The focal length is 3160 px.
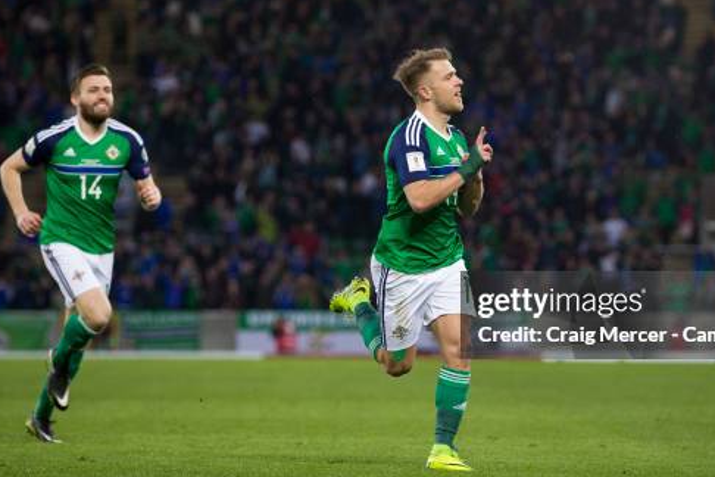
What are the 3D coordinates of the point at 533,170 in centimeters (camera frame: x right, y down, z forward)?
(361, -140, 6478)

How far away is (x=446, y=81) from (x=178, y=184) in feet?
157

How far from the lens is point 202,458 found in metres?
21.1

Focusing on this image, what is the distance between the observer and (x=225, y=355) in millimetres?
58568

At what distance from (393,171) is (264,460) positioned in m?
2.22

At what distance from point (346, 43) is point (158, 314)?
13.2 m

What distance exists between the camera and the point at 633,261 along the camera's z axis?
60.8 meters

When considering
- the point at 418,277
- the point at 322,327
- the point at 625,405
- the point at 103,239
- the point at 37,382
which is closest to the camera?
the point at 418,277

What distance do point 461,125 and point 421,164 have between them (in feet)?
150

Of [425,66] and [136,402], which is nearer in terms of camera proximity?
[425,66]

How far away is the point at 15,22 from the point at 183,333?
13.1 meters

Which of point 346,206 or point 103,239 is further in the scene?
point 346,206

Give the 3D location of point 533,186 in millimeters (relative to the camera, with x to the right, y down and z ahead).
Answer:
(3551, -1055, 63721)

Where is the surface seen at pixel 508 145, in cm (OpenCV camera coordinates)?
(315, -195, 6590)

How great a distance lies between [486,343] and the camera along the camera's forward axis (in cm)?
2522

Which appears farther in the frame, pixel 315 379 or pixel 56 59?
pixel 56 59

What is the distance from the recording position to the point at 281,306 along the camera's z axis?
6012cm

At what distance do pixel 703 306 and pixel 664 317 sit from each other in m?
7.37

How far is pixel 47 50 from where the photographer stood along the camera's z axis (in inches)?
2703

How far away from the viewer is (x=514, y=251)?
61109 mm

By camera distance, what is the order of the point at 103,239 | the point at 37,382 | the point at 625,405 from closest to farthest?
the point at 103,239 → the point at 625,405 → the point at 37,382

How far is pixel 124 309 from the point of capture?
59262mm

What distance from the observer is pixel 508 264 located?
60955mm
